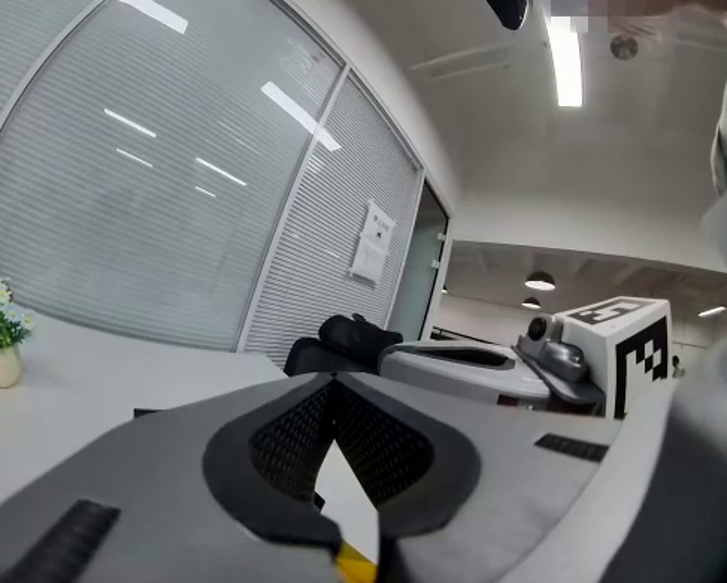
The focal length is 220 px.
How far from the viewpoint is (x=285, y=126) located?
816 mm

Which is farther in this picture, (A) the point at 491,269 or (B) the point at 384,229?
(A) the point at 491,269

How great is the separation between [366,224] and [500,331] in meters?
4.821

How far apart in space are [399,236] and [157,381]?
1654 millimetres

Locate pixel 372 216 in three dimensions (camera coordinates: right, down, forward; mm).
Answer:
(65, -483, 1400)

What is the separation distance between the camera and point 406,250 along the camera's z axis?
1830mm

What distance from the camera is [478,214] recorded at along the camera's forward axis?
8.268 ft

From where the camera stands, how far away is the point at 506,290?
185.03 inches

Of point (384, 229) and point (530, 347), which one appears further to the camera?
point (384, 229)

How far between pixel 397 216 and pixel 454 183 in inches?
53.05

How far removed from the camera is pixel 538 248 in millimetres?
2185

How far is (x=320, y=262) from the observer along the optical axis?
1.151 meters

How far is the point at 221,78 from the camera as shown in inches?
21.13

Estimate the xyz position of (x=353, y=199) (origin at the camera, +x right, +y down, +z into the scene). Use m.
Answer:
(-0.053, -0.537, 1.248)

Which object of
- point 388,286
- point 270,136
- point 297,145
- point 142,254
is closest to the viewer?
point 142,254

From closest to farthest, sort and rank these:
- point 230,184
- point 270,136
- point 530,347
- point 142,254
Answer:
point 530,347 → point 142,254 → point 230,184 → point 270,136

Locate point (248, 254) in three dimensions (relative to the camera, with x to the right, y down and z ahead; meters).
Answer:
(-0.471, -0.144, 0.840)

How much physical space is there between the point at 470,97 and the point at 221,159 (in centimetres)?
274.2

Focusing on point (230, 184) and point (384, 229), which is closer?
point (230, 184)

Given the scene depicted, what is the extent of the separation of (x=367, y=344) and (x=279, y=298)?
0.450m

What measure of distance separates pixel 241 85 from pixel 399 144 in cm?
125.6

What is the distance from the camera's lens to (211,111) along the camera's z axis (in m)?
0.560

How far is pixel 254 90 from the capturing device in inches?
25.71
